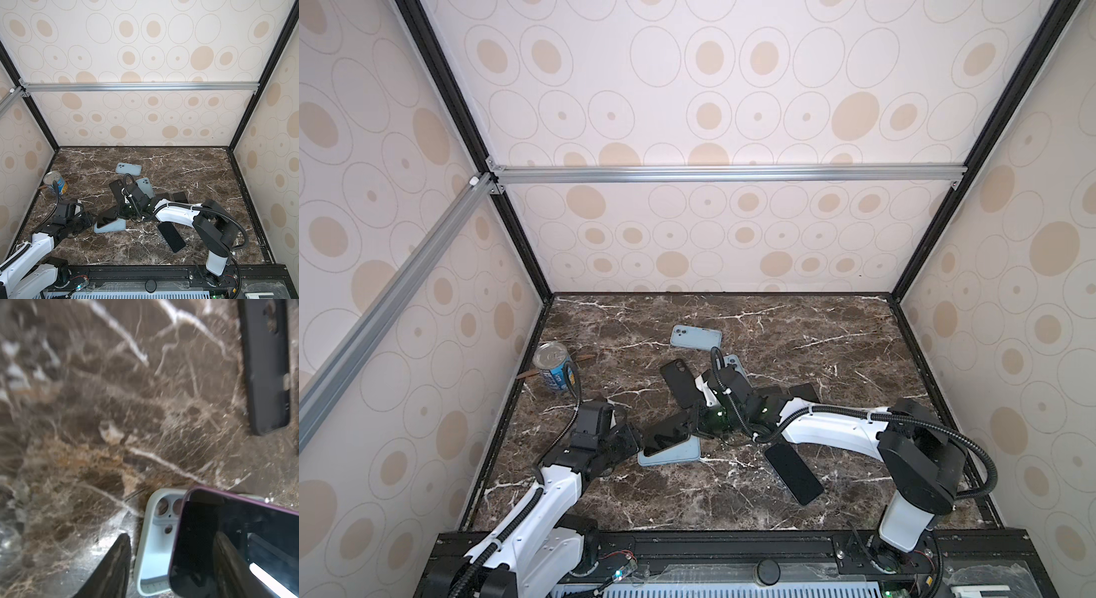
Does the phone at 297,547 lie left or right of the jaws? Right.
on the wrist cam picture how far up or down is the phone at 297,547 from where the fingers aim 0.8cm down.
